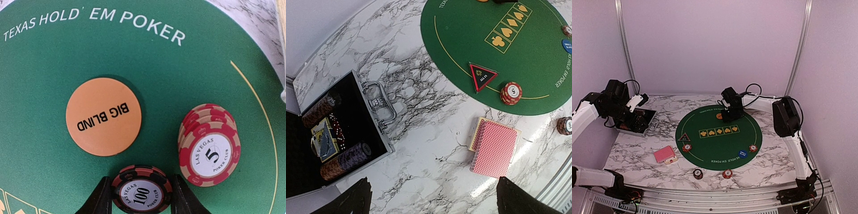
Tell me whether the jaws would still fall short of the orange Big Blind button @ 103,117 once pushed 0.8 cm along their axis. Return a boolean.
True

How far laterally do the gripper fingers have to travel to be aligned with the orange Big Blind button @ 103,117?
Left by 2.3 cm.

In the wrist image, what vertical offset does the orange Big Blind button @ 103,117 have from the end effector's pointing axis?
Up by 4.1 cm.

